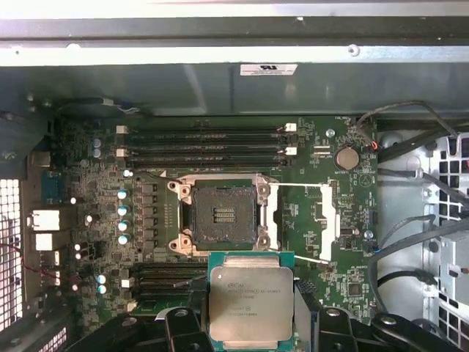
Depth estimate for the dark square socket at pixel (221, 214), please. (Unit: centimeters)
About 27.0 centimeters from the camera.
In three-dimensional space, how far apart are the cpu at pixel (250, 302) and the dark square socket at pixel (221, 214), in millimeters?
About 130 millimeters.
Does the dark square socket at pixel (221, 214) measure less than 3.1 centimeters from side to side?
no
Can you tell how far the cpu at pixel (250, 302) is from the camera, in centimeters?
About 14.4 centimeters from the camera.
